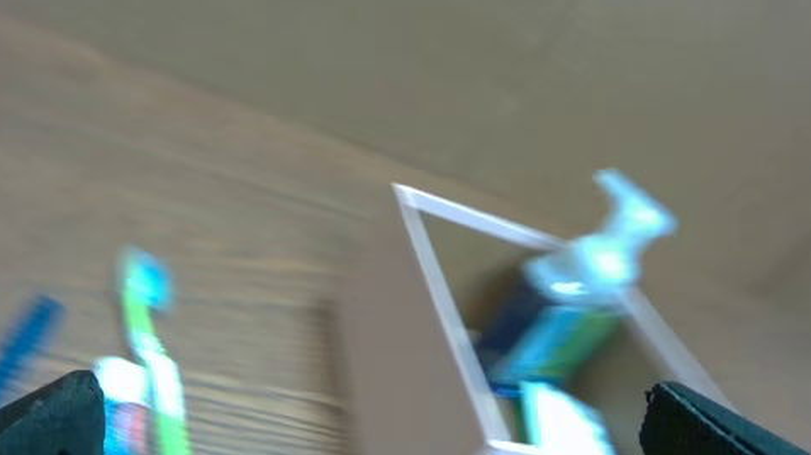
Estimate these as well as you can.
Input: Coming at the green toothbrush near (143, 272) from the side opposite the gripper: is that from the left or right in the image?
Output: left
Input: Would shifting the bottle near (562, 308) a little to the left in the picture bring it closer to the green toothbrush near (143, 272) there?
Output: yes
